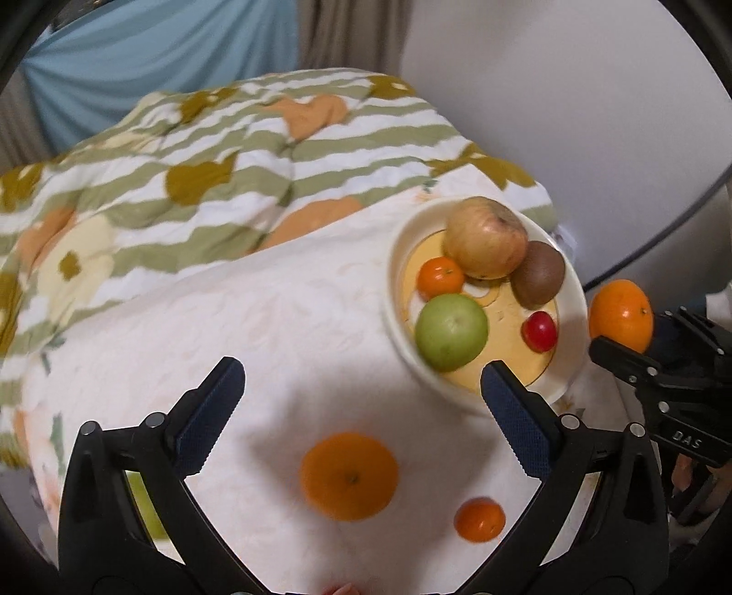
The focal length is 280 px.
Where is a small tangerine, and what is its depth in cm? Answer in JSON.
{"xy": [440, 276], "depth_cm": 20.1}
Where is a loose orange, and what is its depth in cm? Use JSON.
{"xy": [349, 476], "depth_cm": 12.2}
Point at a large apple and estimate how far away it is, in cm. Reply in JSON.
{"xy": [486, 238], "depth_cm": 19.0}
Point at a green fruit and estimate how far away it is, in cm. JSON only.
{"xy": [451, 332], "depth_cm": 16.5}
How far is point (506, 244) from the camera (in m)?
0.19
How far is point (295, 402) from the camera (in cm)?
18.1
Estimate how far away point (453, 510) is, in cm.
14.7
